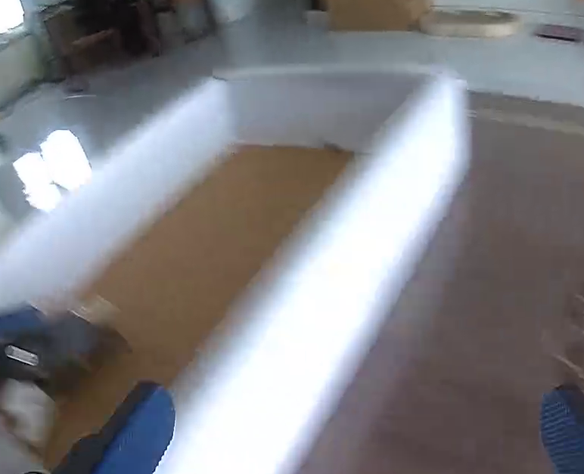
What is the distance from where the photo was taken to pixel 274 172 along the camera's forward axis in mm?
513

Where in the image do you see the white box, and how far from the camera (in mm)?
(346,265), 269 mm

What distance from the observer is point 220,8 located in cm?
382.3

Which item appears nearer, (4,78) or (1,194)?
(1,194)

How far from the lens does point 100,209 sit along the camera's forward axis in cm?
44.3

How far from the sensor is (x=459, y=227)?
365mm

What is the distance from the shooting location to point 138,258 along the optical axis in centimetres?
45.5

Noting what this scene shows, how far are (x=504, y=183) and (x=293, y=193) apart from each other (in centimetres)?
20.7

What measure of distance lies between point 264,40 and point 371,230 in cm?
317.0

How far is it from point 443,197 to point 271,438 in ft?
0.875

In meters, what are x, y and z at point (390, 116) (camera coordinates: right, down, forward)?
(0.095, -0.119, 0.440)

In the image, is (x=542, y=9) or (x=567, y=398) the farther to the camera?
(x=542, y=9)

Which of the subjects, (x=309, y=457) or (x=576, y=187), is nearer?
(x=309, y=457)

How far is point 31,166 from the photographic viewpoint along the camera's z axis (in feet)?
8.063

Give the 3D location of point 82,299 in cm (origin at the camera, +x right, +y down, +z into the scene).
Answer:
(-20.9, 5.9, 42.6)

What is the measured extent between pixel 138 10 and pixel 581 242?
13.332 ft

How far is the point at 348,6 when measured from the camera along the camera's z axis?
105.71 inches

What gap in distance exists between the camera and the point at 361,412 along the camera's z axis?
261mm
